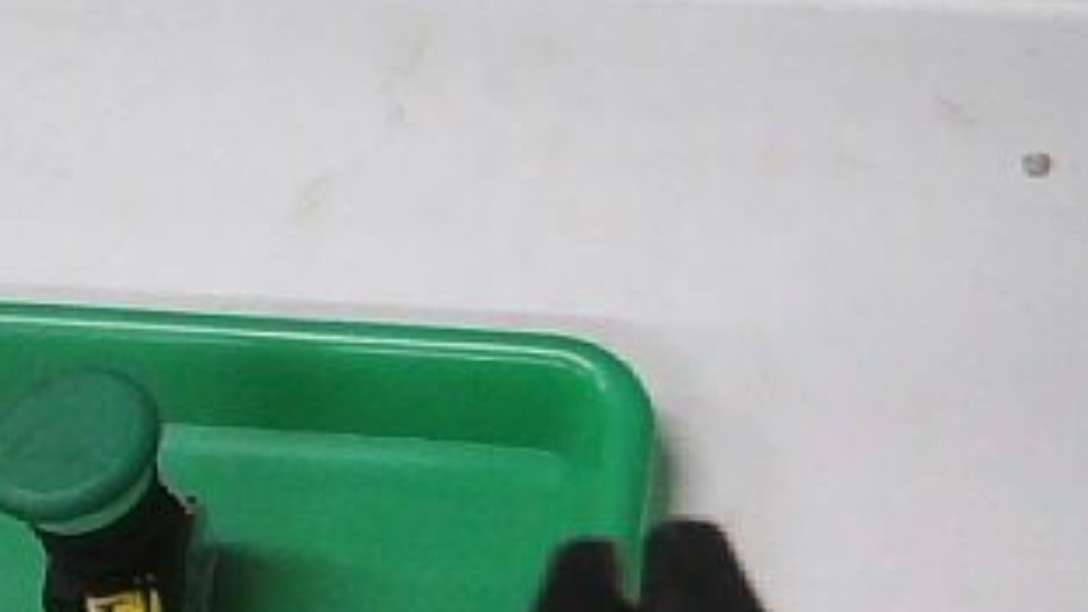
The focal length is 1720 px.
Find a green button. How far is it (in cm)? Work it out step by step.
Pixel: (68, 452)
Edges: (68, 372), (68, 529)
Apparent span = 529 - 372 = 157 px
True span ≈ 3.5 cm
Depth = focal length * true span / apparent span = 1720 * 3.5 / 157 = 38.3 cm
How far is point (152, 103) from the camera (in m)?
0.55
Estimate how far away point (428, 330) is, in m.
0.45
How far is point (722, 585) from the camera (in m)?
0.10
